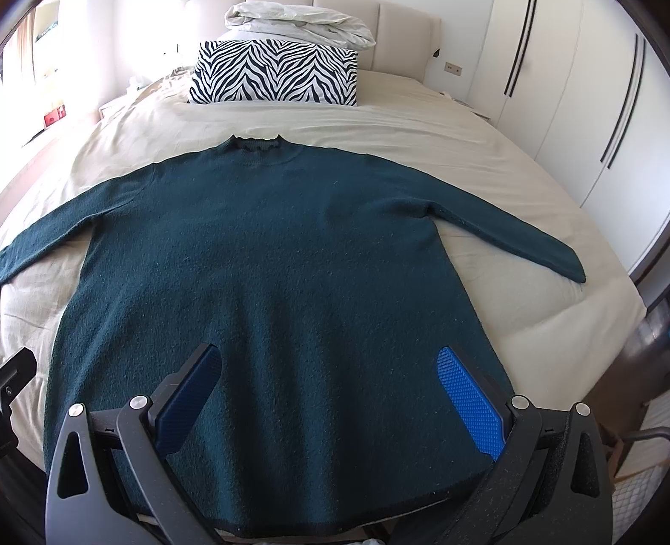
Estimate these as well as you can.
[request] How far away from the viewer does point 387,336 sit? Roughly is fine.
[reply] 230 mm
[request] I wonder if the zebra-striped pillow at 273,73 is further away from the camera than the dark green sweater at 273,273. (yes/no)
[reply] yes
[request] Could you work out the distance between the dark green sweater at 273,273 and the zebra-striped pillow at 273,73? Roughly is fine.
[reply] 815 mm
[request] How far does the camera sit from the beige bedspread at 422,123? Roughly is fine.
[reply] 696 mm
[request] how far away is point 189,327 from the camera in this shot
Roughly is fine.
[reply] 207 mm
